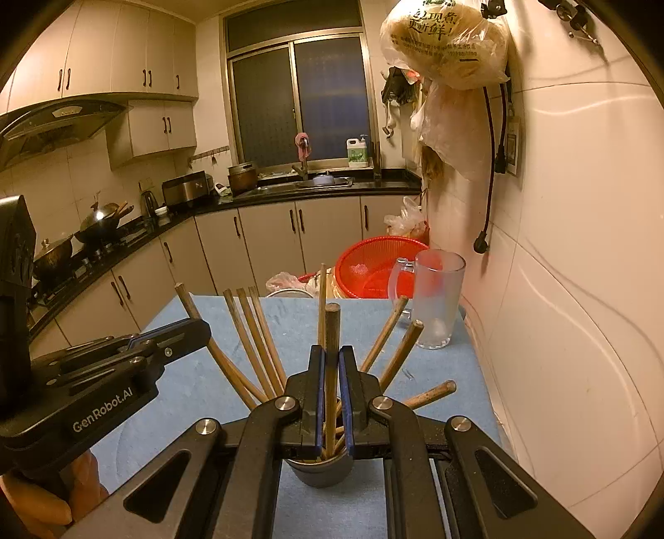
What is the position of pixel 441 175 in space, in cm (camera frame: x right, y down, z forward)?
(43.8, -42.5, 83.2)

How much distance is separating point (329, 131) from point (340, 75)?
484 mm

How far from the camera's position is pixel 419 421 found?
74 mm

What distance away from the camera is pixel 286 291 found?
922mm

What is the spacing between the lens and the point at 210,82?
4.650 feet

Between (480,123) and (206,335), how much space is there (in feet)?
1.981

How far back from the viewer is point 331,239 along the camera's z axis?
1457 mm

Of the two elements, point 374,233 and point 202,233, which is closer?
point 374,233

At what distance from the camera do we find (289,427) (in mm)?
74

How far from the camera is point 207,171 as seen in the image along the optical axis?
1.834 meters

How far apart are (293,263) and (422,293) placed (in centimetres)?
127.4

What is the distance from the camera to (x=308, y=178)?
1.694 meters

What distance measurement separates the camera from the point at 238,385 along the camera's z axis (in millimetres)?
182

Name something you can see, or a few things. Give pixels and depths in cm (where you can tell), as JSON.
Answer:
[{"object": "red basket", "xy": [369, 270], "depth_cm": 92.6}, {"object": "grey cup", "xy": [320, 473], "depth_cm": 19.2}, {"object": "frosted glass mug", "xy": [438, 303]}, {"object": "blue towel", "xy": [440, 373], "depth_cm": 34.9}]

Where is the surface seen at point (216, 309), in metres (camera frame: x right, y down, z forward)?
(-0.256, 0.052, 0.554)

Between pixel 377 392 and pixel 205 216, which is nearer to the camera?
pixel 377 392

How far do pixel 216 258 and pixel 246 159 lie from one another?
0.900m

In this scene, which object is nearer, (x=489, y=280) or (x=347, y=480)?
(x=347, y=480)
